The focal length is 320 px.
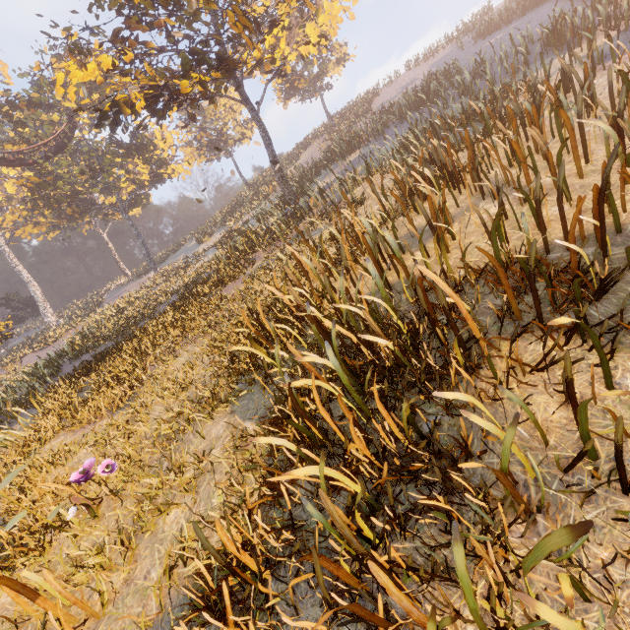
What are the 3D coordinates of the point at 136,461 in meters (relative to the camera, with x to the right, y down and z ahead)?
(-3.20, 2.62, 5.64)

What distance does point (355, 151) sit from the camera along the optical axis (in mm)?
21219

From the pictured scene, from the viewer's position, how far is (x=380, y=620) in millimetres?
1852

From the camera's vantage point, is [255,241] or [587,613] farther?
[255,241]

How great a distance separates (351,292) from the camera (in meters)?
6.24

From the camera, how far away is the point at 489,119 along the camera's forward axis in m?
10.0

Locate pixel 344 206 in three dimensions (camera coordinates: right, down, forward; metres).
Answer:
(1.19, -4.47, 12.95)

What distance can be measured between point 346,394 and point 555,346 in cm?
228

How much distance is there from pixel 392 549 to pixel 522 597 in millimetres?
855

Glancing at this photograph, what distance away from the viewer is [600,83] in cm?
776

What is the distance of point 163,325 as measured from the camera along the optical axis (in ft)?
36.6

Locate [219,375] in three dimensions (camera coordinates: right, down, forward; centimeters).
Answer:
(-206, 130, 677)

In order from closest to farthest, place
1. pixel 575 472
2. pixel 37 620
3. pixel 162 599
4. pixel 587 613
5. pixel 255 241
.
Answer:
pixel 587 613
pixel 575 472
pixel 162 599
pixel 37 620
pixel 255 241

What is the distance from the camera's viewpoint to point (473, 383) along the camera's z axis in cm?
281

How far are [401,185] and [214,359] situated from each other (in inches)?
251

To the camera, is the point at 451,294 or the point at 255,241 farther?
the point at 255,241

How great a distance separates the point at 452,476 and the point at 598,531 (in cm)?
82

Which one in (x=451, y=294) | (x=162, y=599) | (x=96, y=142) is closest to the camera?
(x=451, y=294)

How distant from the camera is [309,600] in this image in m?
2.51

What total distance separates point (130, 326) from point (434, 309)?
50.7 feet

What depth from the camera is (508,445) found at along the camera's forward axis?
1771mm

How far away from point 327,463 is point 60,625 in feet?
11.9

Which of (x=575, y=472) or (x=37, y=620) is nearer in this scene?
(x=575, y=472)
